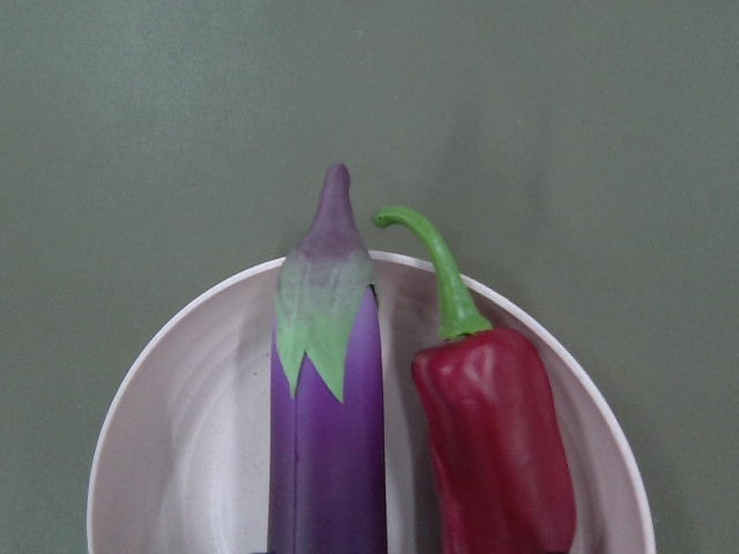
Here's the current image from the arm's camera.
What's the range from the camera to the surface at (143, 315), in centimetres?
About 23.6 cm.
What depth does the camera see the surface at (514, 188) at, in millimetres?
About 201 mm.
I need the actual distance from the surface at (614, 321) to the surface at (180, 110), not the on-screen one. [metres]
About 0.198 m.
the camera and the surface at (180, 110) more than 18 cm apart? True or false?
True.
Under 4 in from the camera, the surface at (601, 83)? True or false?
False.
